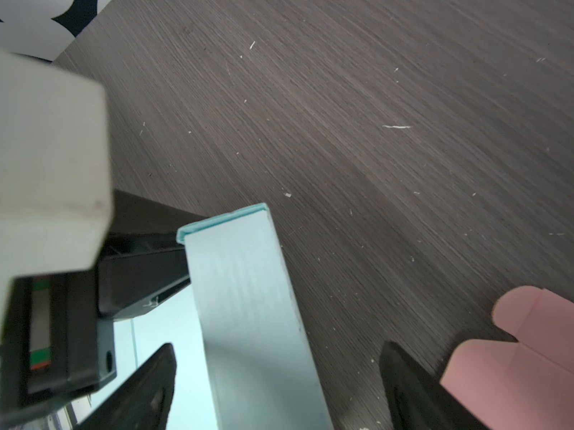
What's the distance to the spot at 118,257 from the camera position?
Roughly 9.6 cm.
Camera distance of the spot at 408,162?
Around 21.9 cm.
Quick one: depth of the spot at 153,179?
27.6 cm, roughly.
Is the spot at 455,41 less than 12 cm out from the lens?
No.
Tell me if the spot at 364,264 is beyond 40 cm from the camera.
No.
